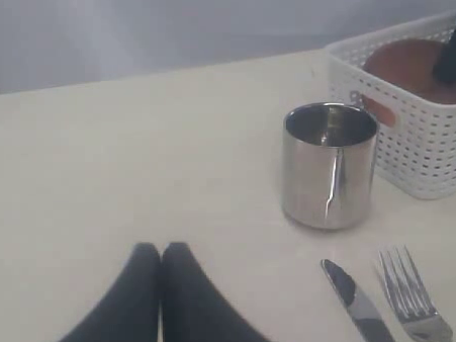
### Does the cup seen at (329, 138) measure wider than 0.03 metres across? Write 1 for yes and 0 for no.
1

